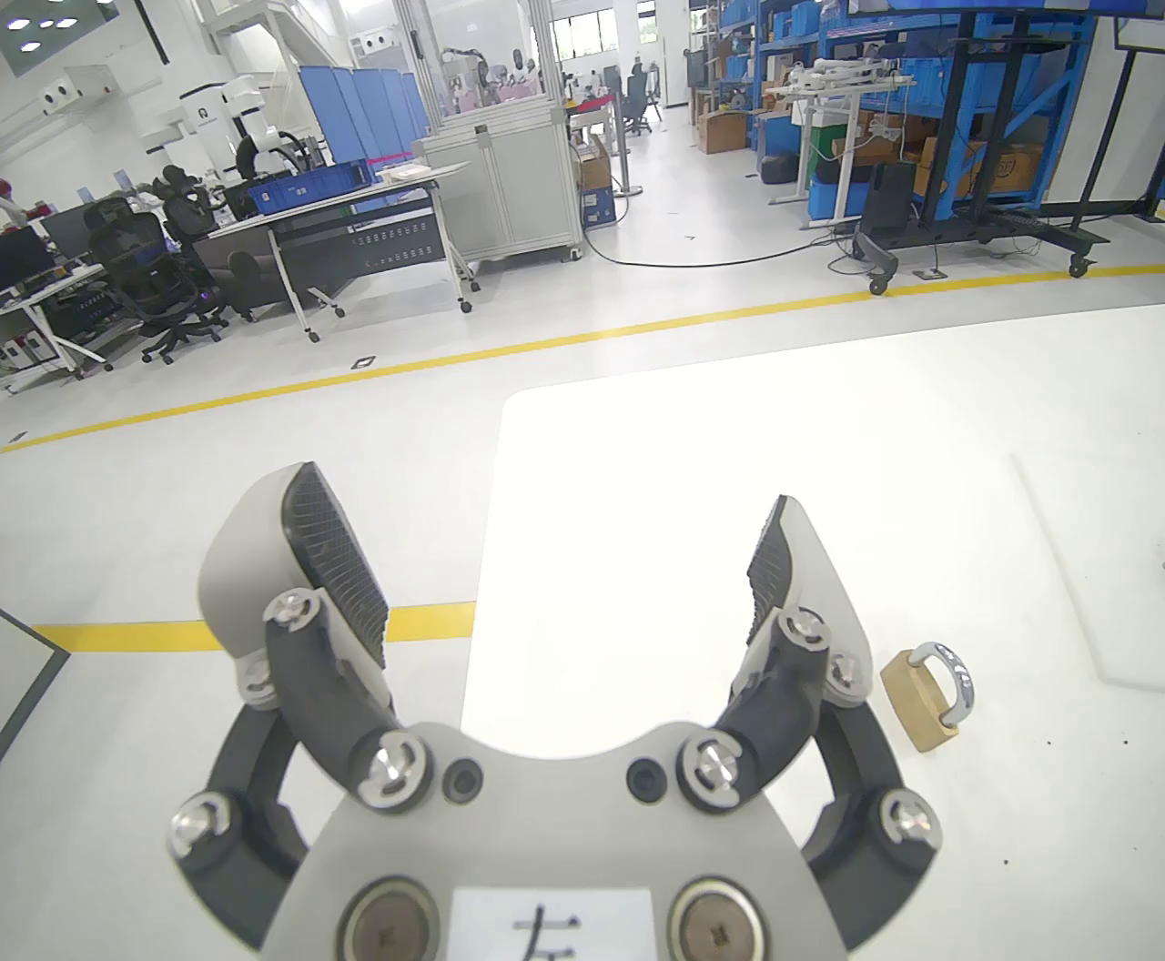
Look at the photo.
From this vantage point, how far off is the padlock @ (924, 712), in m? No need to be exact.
Its depth is about 0.21 m.
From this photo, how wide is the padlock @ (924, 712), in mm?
Maybe 42 mm.
